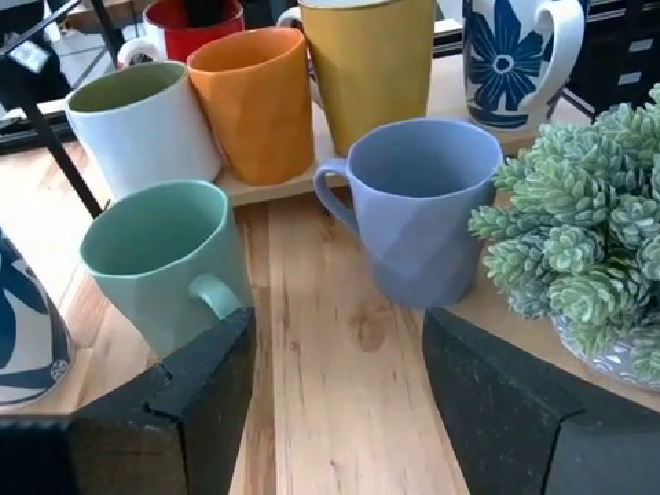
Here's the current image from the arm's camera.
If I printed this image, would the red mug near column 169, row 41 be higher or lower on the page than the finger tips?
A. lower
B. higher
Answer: B.
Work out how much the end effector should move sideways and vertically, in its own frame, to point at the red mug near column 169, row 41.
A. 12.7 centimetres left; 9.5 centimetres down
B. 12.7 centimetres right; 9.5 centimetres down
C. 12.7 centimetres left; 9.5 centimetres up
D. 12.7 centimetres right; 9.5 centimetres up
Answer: C.
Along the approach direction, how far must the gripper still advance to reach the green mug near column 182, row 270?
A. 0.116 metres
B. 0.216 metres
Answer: A.
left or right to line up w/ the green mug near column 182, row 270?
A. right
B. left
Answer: B.
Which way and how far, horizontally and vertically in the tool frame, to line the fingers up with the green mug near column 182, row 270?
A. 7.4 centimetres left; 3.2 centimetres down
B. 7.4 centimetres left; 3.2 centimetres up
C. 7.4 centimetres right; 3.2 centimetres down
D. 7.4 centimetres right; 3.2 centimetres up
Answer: A.
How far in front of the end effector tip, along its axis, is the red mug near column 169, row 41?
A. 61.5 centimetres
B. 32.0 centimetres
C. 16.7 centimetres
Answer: B.
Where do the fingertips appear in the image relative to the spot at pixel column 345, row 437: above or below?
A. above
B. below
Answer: A.
